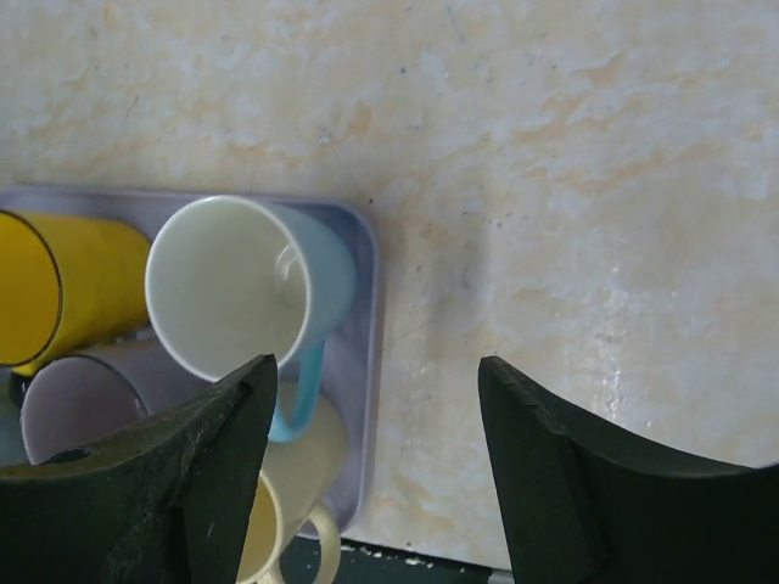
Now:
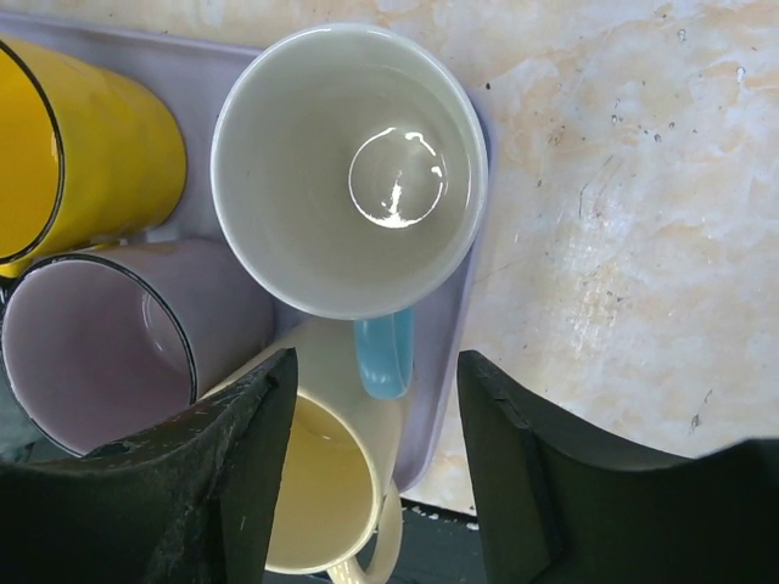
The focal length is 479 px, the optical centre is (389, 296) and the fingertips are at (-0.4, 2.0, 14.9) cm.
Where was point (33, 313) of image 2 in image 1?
[43, 400]
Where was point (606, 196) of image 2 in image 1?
[470, 272]
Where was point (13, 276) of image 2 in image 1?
[31, 374]
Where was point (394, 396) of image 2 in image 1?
[292, 437]
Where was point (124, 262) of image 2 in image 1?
[107, 358]
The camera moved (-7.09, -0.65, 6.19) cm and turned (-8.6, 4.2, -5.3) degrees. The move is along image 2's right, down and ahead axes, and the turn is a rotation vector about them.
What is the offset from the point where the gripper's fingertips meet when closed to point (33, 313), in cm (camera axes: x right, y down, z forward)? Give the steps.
Match in image 1: (43, 400)
Lens distortion: small
Without the rotation = (43, 400) rotated by (8.6, -4.2, 5.3) degrees = (-12, 295)
Disparity in x = -12 - 33 = -45 px
Pixels from centre = -12 - 389 = -401 px
Depth = (focal length × move right - pixels from centre × move ahead) / disparity = (479 × (-7.09) - (-401) × 6.19) / (-45) = (-3396.11 - (-2482.19)) / (-45) = -913.92 / (-45) = 20.3 cm
Right of the camera ≈ -15.3 cm
Down from the camera ≈ 0.7 cm
Offset = (right, down, depth) - fingertips = (-15.3, 0.7, 20.3) - (-0.4, 2.0, 14.9) = (-14.9, -1.3, 5.4) cm
Between the fingers? no
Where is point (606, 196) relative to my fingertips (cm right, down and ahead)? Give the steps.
Match in image 1: (470, 272)
Lens distortion: small
Without the rotation = (470, 272) rotated by (8.6, -4.2, 5.3) degrees = (441, 206)
Disparity in x = 441 - 606 = -165 px
Pixels from centre = 441 - 389 = 52 px
Depth = (focal length × move right - pixels from centre × move ahead) / disparity = (479 × (-7.09) - 52 × 6.19) / (-165) = (-3396.11 - 321.88) / (-165) = -3717.99 / (-165) = 22.5 cm
Right of the camera = (x - centre x) × depth / focal length = (606 - 389) × 22.5 / 479 = 10.2 cm
Down from the camera = (y - centre y) × depth / focal length = (196 - 296) × 22.5 / 479 = -4.7 cm
Offset = (right, down, depth) - fingertips = (10.2, -4.7, 22.5) - (-0.4, 2.0, 14.9) = (10.6, -6.7, 7.6) cm
Between the fingers? no
